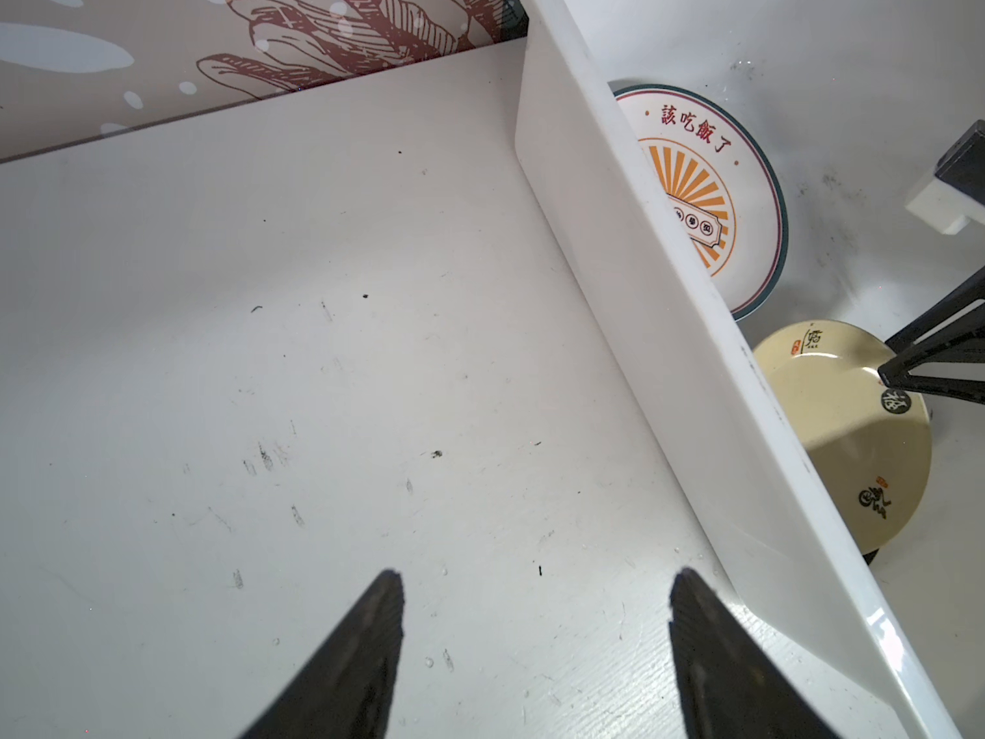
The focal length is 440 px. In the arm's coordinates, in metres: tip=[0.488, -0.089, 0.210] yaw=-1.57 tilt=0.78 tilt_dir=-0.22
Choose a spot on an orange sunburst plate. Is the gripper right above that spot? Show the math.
Orange sunburst plate: at (705, 188)
Where the gripper would land: (465, 518)
Error right in the picture ≈ 0.175 m
Error up in the picture ≈ 0.223 m
Picture right, in the arm's axes = (cos(yaw), sin(yaw)) = (cos(-1.57), sin(-1.57)) = (0.001, -1.000)
Picture up, in the arm's axes = (-sin(yaw), cos(yaw)) = (1.000, 0.001)
Move = error right × picture right + error up × picture up = 0.175 × (0.001, -1.000) + 0.223 × (1.000, 0.001) = (0.223, -0.175) m
Goal = tip + move = (0.488, -0.089) + (0.223, -0.175) = (0.711, -0.264) m
Distance to move = √(0.223² + (-0.175)²) = 0.283 m
Lined up (within 0.02 m)? 0.283 ≥ 0.02, so no
